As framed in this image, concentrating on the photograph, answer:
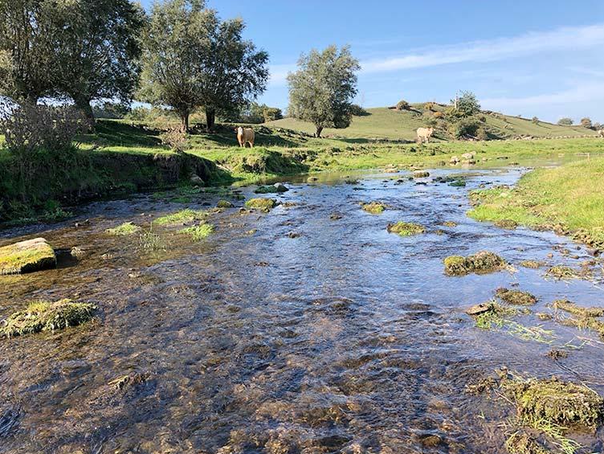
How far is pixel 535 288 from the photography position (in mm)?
8856

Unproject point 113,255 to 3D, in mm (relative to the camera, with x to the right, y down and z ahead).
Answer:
(-5146, 789, 12152)

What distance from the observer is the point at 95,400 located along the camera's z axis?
5.37 meters

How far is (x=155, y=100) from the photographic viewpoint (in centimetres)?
4717

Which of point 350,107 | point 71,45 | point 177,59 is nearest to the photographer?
point 71,45

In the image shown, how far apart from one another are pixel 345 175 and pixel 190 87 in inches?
803

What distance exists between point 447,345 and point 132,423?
4.36m

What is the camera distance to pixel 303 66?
68.6 m

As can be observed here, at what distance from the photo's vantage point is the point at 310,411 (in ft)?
16.5

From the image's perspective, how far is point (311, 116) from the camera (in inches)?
2621

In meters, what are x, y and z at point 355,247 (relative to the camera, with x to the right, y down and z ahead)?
(1.56, 0.61, 13.00)

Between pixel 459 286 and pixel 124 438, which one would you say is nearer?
pixel 124 438

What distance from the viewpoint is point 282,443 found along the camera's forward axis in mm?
4524

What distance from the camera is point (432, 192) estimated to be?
82.9ft

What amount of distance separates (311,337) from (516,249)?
747cm

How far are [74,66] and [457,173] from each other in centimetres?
3070

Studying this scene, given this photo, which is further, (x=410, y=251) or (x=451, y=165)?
(x=451, y=165)

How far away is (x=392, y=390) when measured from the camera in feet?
18.0

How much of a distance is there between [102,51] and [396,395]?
39074mm

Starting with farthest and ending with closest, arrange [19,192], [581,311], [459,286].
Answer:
[19,192]
[459,286]
[581,311]

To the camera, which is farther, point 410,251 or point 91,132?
point 91,132

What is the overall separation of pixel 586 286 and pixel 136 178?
2442cm

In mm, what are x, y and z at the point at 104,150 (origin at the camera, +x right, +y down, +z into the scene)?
(-11433, -4426, 25745)
